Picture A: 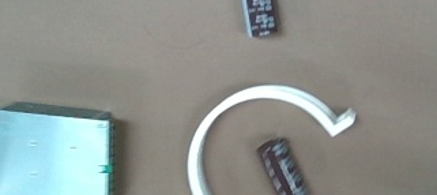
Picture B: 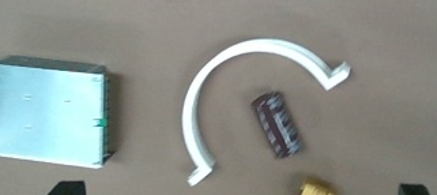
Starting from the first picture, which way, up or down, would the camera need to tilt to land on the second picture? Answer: Down.
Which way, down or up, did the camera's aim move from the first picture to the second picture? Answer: Down.
